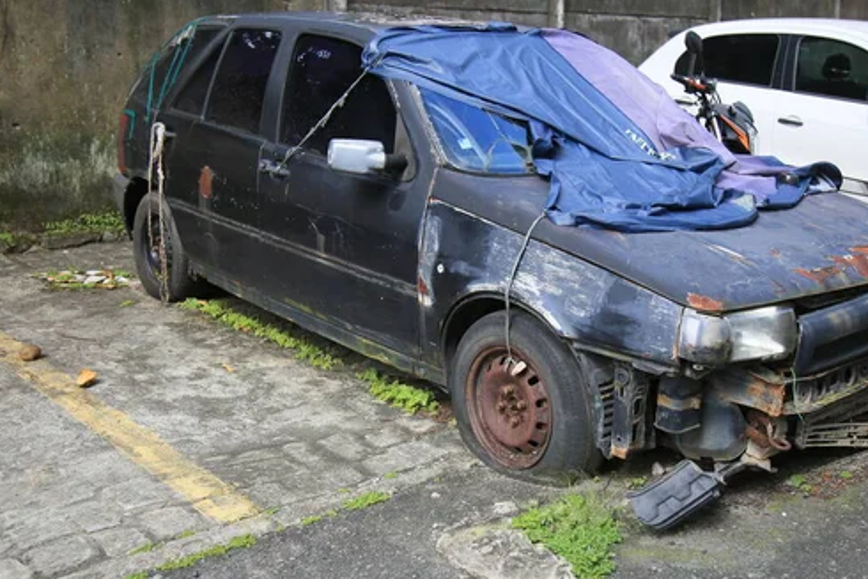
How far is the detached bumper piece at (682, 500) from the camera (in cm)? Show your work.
Opposite edges: (637, 520), (713, 472)
True span ≈ 32.2 cm
Span in pixels = √((713 − 637)² + (520 − 472)²) = 90 px
Focal length ≈ 1020 px
Distance = focal length × true span ÷ span in pixels = 1020 × 32.2 ÷ 90 = 364.9 cm
